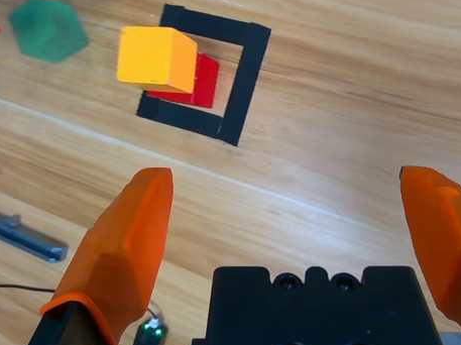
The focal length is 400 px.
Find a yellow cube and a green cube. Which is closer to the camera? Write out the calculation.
Yellow cube: pixel (157, 56), depth ≈ 26.5 cm
Green cube: pixel (47, 28), depth ≈ 33.3 cm
Depths: 26.5 < 33.3
Answer: yellow cube
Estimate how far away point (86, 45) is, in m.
0.37
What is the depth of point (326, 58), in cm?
31.7
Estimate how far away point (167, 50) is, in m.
0.26
